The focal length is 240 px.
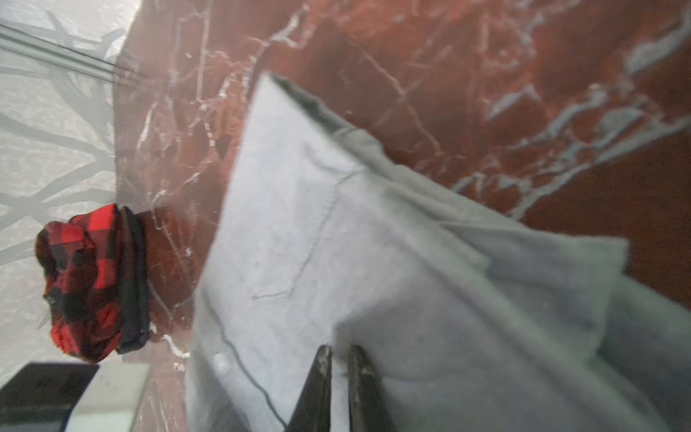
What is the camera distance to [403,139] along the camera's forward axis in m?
0.114

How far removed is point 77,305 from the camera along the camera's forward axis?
1.071 ft

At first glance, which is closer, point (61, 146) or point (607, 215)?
point (607, 215)

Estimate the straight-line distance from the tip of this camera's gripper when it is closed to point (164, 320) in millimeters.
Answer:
342

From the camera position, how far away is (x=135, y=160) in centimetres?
40.9

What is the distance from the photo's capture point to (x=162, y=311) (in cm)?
33.5

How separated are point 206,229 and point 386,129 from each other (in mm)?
208

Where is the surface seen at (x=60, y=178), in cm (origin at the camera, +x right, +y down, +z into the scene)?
(-58.1, -7.8, 50.9)

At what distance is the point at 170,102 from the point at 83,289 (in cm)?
27.0

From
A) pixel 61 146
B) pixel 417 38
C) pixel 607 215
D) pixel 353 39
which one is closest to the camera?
pixel 607 215

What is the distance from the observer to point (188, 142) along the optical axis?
10.62 inches

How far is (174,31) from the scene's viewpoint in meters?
0.291

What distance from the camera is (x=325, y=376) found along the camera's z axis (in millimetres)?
76

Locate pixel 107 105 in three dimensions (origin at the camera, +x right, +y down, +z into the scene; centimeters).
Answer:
(-53.9, -24.7, 56.9)

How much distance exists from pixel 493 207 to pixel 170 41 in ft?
1.289

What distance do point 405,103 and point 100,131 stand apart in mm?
741

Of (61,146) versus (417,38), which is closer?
(417,38)

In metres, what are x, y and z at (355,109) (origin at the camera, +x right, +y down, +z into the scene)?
(0.010, -0.054, 0.130)

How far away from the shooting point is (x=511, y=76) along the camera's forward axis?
0.088 meters

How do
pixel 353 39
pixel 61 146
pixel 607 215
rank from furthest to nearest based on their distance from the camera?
pixel 61 146 → pixel 353 39 → pixel 607 215

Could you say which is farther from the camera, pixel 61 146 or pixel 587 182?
pixel 61 146

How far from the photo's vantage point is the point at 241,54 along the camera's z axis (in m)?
0.199

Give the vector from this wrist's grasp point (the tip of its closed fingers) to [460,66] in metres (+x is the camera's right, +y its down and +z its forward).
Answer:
(0.051, -0.108, 0.004)

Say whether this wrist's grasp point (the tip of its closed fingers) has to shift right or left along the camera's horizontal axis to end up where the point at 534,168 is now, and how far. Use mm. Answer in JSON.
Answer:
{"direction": "right", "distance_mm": 70}

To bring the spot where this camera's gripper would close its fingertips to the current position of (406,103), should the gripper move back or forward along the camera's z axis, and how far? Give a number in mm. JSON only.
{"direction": "forward", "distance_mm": 18}

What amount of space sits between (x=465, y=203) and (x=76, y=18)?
0.707 meters

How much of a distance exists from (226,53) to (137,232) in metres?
0.310
